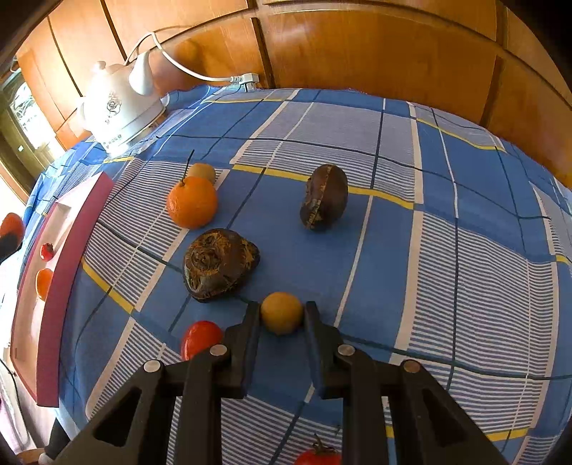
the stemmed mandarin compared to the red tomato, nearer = red tomato
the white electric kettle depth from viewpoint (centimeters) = 23.1
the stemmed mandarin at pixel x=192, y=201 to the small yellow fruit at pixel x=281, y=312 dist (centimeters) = 9.9
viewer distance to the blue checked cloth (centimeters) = 12.6
